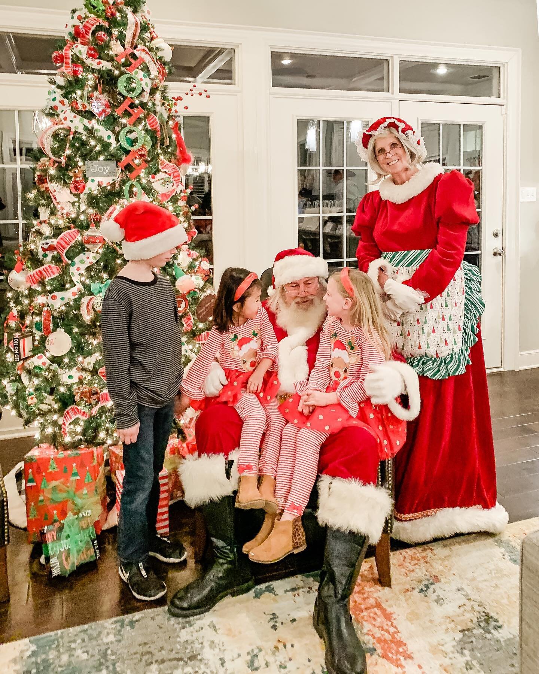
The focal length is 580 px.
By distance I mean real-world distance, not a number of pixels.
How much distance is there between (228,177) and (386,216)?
193 centimetres

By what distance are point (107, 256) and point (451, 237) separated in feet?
4.80

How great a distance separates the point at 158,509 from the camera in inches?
89.5

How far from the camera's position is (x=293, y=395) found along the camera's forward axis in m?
2.05

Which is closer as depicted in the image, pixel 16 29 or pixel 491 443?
pixel 491 443

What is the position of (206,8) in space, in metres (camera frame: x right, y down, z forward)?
(-0.41, -2.13, 3.75)

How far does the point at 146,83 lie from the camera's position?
2.56 meters

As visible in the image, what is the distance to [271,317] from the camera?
236cm

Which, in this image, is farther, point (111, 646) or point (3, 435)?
point (3, 435)

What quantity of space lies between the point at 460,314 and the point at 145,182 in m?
1.48

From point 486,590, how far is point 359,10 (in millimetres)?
3855

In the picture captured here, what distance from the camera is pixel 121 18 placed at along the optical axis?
252 cm

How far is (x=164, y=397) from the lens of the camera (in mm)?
1943

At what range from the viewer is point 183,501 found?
108 inches

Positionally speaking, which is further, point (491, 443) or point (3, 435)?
point (3, 435)

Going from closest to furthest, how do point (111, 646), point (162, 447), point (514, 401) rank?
point (111, 646) < point (162, 447) < point (514, 401)

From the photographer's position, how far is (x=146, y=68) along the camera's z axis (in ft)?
8.50

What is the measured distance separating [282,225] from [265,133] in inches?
25.4

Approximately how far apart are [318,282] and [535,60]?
12.2ft

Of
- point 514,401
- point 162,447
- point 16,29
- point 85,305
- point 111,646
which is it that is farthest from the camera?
point 514,401

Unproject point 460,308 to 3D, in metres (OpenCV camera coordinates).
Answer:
(0.74, -0.11, 2.25)

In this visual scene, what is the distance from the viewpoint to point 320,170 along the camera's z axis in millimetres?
4297

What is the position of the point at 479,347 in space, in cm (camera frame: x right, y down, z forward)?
(85, 4, 235)
